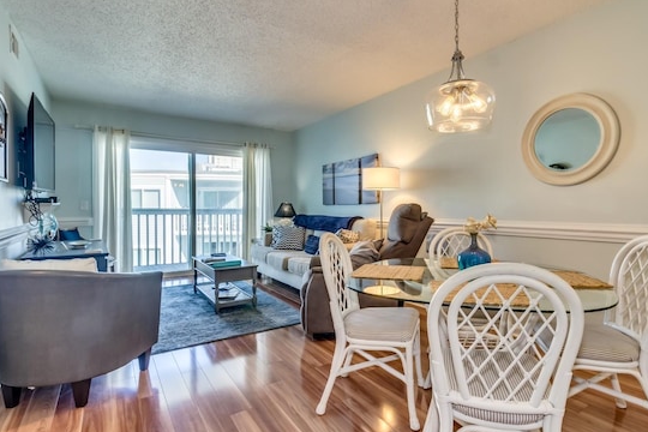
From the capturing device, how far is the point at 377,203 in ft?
14.3

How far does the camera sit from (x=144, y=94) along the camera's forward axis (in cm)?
430

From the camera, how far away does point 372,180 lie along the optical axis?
3.72 m

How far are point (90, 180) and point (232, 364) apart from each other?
3.66 meters

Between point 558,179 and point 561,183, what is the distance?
32mm

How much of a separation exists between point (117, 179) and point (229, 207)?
1672 millimetres

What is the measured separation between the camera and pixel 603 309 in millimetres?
1283

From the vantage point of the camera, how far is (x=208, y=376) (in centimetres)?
229

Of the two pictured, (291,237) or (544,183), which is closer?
(544,183)

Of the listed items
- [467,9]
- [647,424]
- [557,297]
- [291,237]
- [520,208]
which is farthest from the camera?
[291,237]

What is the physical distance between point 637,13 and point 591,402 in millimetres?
2384

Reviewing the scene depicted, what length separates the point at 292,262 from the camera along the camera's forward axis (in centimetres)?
401

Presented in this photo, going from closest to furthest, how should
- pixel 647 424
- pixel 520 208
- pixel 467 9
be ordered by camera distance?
1. pixel 647 424
2. pixel 467 9
3. pixel 520 208

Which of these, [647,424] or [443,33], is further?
[443,33]

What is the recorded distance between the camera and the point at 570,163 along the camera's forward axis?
2471 mm

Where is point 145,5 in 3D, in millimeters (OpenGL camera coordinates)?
(-1179, 1401, -2407)

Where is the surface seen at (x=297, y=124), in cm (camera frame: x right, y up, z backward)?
(-43, 150, -580)

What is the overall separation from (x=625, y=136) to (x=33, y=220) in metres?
4.64

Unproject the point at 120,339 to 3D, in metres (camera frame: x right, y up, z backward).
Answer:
(-1.15, -0.70, -2.09)

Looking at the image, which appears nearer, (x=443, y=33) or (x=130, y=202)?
(x=443, y=33)

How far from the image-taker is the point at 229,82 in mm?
3835

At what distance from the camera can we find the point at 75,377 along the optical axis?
6.40ft

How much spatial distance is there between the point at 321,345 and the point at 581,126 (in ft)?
8.20
